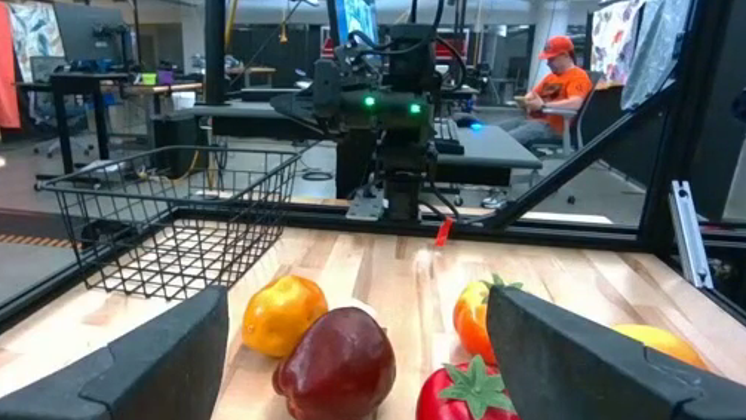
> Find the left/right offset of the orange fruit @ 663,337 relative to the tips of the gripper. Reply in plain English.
Should be 10.0 inches right.
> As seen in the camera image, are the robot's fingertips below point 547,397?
No.
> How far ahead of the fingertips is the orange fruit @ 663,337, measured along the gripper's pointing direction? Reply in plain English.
I'd say 8.5 inches.
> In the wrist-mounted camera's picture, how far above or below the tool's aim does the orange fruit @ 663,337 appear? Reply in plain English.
Roughly 6.0 inches down.
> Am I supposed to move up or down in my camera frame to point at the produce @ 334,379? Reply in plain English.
Head down to aim at the produce @ 334,379.
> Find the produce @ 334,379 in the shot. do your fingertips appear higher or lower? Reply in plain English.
In the shot, the fingertips appear higher than the produce @ 334,379.
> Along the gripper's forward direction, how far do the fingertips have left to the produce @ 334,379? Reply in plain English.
Around 6.6 inches to go.
